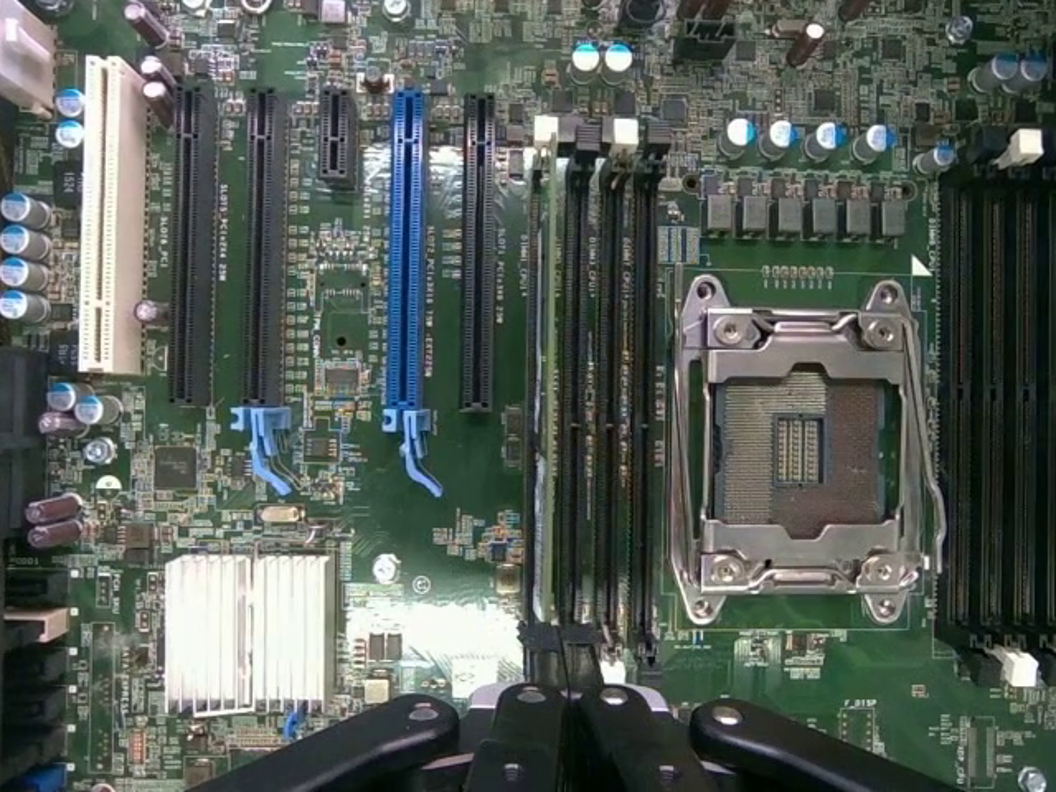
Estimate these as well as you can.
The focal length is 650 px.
Operator: Scanning the photo from left to right, which object comes up first: the metal CPU bracket or the heatsink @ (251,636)?
Robot: the heatsink
Operator: In a horizontally flipped copy of this photo, which side would the metal CPU bracket be on compared with the heatsink, left or right?
Robot: left
Operator: Would the NumPy slice img[:, :img.shape[1] // 2] include the CPU socket?
Robot: no
Operator: A puck slides from the CPU socket horizontally toward the left border of the image. Will it go over the image's central vertical line?
Robot: yes
